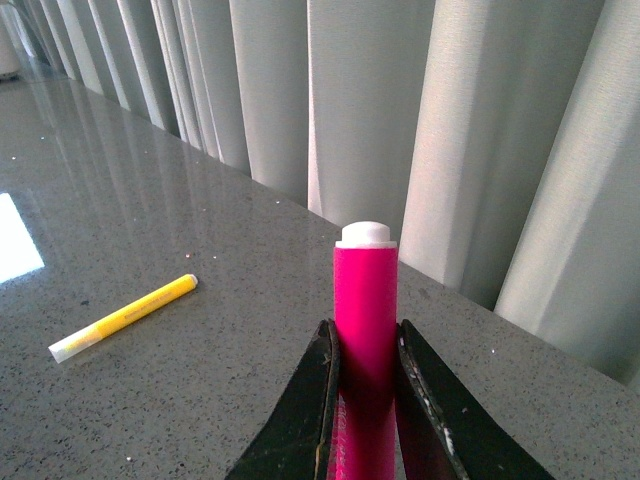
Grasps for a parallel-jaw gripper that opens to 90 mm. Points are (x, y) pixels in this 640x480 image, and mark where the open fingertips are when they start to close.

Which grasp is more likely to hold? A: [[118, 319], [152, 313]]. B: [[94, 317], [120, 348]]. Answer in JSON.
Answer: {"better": "B", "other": "too_narrow"}

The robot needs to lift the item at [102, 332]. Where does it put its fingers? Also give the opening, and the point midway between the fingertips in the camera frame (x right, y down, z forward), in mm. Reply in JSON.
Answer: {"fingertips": [[133, 297], [145, 333]], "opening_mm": 54, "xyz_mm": [-170, 66, 371]}

